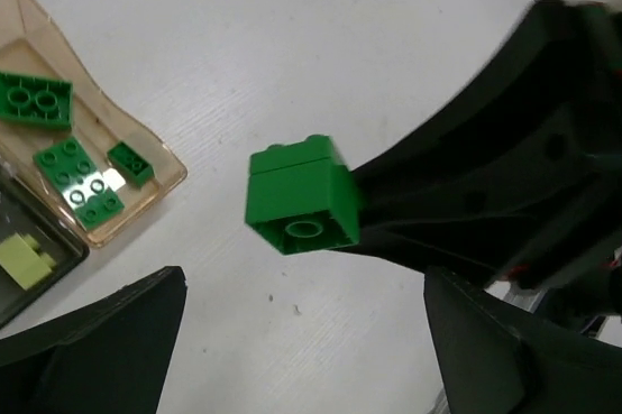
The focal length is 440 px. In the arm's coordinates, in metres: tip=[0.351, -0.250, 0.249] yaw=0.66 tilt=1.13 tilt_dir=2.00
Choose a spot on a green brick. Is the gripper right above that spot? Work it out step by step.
Green brick: pixel (25, 100)
Going straight down, the gripper lands at: (185, 294)
Gap right in the picture ~ -0.121 m
Gap up in the picture ~ 0.132 m
Picture right, in the arm's axes = (cos(yaw), sin(yaw)) = (cos(0.66), sin(0.66)) = (0.790, 0.613)
Picture up, in the arm's axes = (-sin(yaw), cos(yaw)) = (-0.613, 0.790)
Move = gap right * picture right + gap up * picture up = -0.121 * (0.790, 0.613) + 0.132 * (-0.613, 0.790) = (-0.177, 0.030) m
Goal = tip + move = (0.351, -0.250) + (-0.177, 0.030) = (0.174, -0.220) m
Length of the move = sqrt((-0.177)**2 + 0.030**2) = 0.180 m
Lined up (within 0.02 m)? 0.180 >= 0.02, so no
